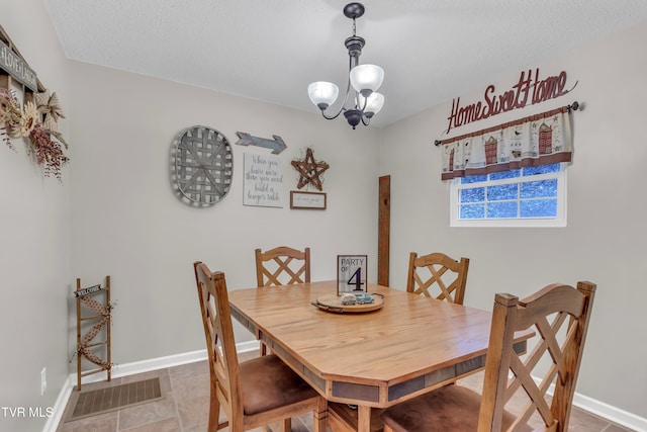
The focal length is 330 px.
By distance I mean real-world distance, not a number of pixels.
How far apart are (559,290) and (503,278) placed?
79.1 inches

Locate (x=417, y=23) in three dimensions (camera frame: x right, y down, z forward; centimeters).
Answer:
(57, -118, 201)

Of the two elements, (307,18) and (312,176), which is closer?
(307,18)

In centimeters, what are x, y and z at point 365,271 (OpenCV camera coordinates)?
(24, 32, 187)

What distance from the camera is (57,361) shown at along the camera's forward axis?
6.79 feet

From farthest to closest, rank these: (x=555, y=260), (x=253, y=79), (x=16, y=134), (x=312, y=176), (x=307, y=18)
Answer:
(x=312, y=176) > (x=253, y=79) > (x=555, y=260) > (x=307, y=18) > (x=16, y=134)

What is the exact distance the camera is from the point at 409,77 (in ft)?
8.95

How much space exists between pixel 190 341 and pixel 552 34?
3559 millimetres

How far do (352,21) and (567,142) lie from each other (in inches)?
66.9

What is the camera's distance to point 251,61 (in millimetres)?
2494

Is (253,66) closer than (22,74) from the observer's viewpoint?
No

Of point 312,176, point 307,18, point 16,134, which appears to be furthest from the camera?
point 312,176

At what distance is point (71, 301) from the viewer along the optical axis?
2422mm

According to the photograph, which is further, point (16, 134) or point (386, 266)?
point (386, 266)

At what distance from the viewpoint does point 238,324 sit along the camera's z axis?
122 inches

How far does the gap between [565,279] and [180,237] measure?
300cm

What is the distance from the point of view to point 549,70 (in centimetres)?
243

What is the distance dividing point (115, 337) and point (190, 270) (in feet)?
2.40

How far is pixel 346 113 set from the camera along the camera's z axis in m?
1.89

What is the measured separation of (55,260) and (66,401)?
0.96 m

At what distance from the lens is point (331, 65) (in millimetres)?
2514

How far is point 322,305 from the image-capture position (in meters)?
1.64

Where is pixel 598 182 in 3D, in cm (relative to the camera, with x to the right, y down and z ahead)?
(182, -22, 216)
